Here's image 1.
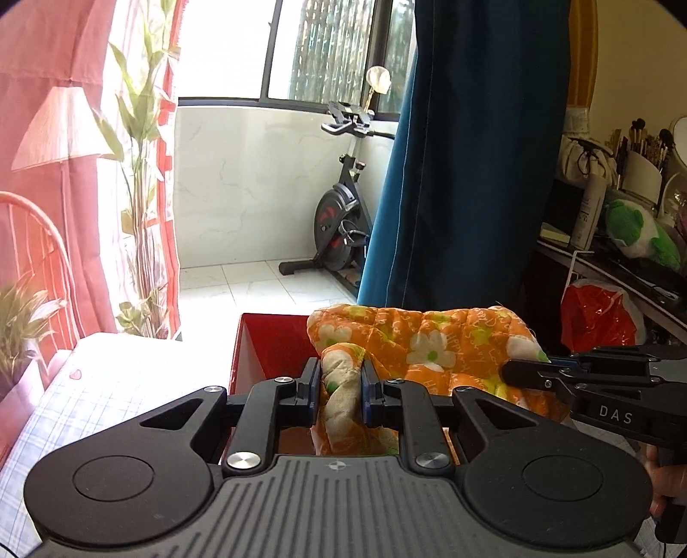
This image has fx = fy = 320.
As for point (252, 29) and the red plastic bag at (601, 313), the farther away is point (252, 29).
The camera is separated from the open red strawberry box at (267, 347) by 390 mm.
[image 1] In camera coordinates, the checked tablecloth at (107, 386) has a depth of 366 mm.
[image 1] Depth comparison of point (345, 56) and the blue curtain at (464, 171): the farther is point (345, 56).
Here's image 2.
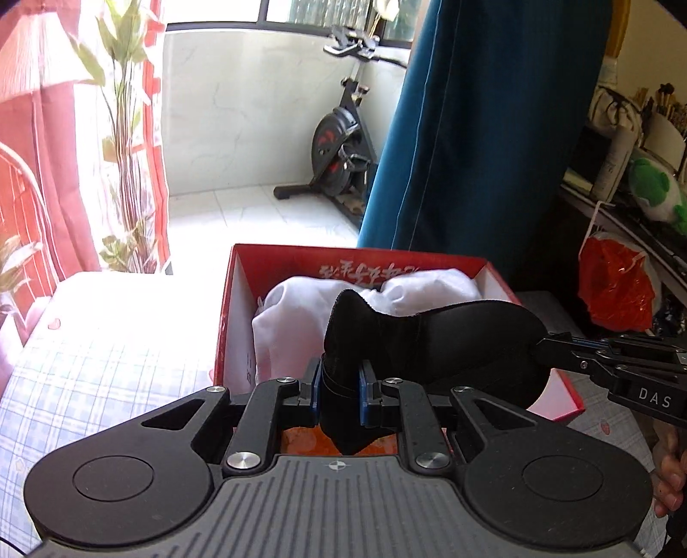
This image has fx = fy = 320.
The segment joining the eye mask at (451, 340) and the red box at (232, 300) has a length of 179 mm.
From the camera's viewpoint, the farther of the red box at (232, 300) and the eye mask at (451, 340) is the red box.
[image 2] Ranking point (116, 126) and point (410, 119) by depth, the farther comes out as point (116, 126).
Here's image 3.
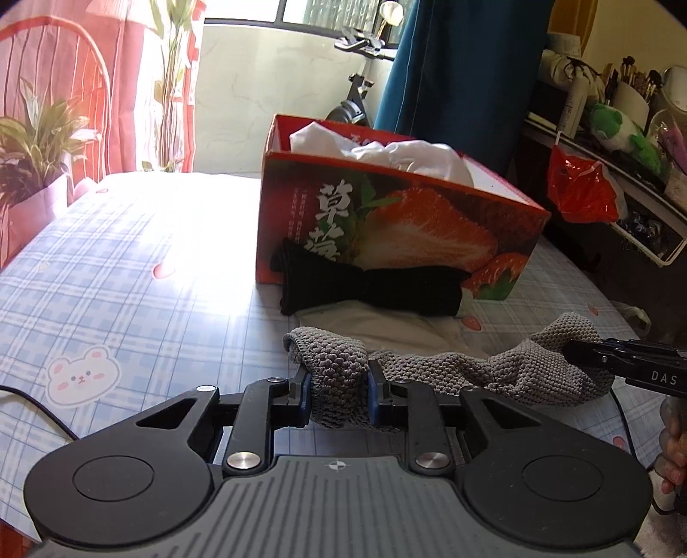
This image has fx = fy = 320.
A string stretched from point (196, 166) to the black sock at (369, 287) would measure 1970 mm.
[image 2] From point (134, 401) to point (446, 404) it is 334 mm.
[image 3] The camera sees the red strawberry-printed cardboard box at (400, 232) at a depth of 290 mm.
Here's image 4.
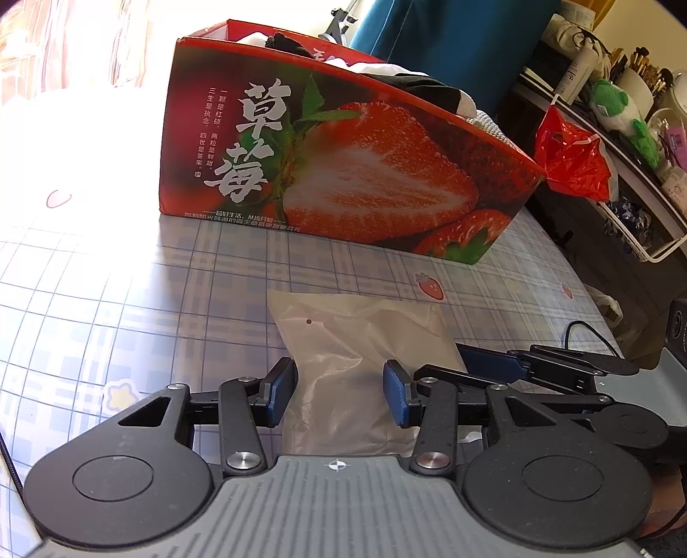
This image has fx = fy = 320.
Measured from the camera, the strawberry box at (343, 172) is 211 mm away.
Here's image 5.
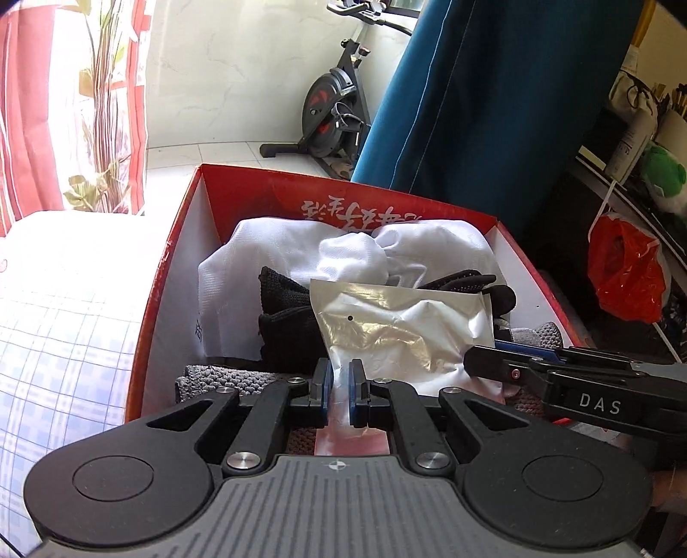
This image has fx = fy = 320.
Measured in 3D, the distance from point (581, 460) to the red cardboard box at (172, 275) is 190 mm.
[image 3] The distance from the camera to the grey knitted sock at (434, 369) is 160 mm.
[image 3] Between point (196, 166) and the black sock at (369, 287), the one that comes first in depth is the black sock at (369, 287).
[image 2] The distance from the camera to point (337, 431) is 138 mm.
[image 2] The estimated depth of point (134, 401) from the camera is 286 mm.
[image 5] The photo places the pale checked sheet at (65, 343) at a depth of 214 mm.
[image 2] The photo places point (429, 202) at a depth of 453 mm.
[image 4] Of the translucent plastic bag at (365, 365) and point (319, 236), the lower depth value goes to the translucent plastic bag at (365, 365).
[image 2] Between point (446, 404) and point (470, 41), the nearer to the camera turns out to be point (446, 404).
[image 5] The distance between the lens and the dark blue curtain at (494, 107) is 329 mm.
